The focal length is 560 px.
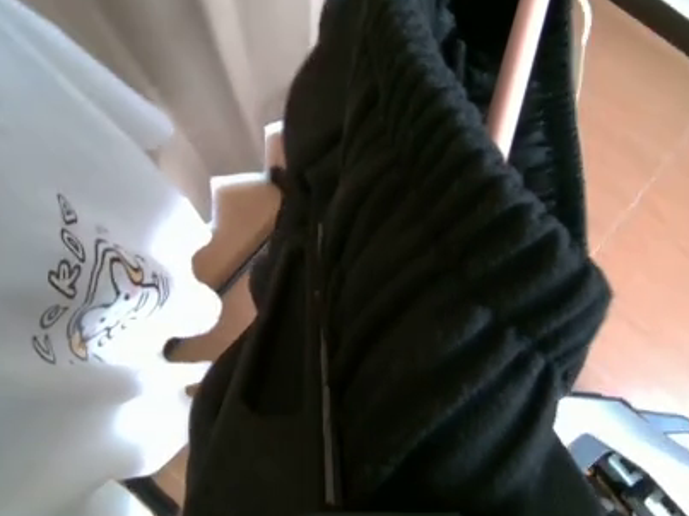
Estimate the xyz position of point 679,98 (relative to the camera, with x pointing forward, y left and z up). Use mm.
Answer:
(1446, -853, 407)

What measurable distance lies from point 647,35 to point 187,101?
1.218 metres

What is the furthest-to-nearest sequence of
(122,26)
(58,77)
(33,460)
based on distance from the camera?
(122,26), (58,77), (33,460)

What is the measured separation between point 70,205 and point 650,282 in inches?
50.42

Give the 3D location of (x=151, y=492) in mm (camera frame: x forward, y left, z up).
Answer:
(1203, 430, -525)

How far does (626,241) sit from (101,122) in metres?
1.220

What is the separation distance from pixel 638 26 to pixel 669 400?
94.4 centimetres

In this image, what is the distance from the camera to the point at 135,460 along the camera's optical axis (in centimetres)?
58.4

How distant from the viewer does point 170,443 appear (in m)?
0.702

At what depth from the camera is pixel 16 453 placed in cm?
39.1

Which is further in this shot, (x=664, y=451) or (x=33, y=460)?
(x=664, y=451)

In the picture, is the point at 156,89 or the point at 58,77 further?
the point at 156,89

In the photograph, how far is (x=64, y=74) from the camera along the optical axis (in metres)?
0.514

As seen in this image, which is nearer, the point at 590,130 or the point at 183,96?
the point at 183,96

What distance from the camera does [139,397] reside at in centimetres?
62.8

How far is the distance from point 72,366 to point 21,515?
0.512 feet

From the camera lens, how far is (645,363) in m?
1.288

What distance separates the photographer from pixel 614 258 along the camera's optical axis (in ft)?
4.419

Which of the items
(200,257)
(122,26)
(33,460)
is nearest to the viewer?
(33,460)

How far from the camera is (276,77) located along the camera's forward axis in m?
1.199

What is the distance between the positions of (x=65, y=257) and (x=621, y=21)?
1549 mm

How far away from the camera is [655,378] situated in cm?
127.9

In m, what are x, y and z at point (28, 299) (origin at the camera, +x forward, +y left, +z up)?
(0.431, 0.253, -0.033)
